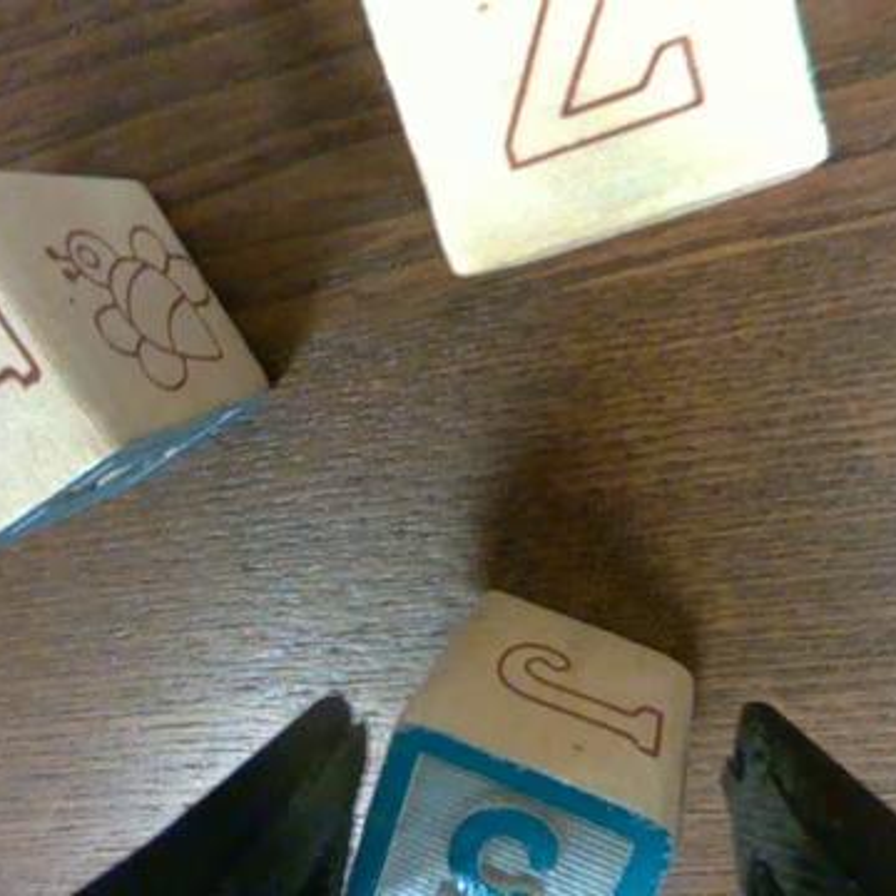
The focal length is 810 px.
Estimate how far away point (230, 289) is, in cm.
10.4
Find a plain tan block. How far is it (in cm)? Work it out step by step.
Pixel: (606, 113)
Opposite edges: (409, 140), (802, 42)
Span in pixels = √((802 - 409)² + (140 - 42)²) = 405 px
Actual span ≈ 3.0 cm
Depth = focal length × actual span / span in pixels = 810 × 3.0 / 405 = 6.0 cm
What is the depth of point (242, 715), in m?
0.123
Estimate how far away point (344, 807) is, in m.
0.090
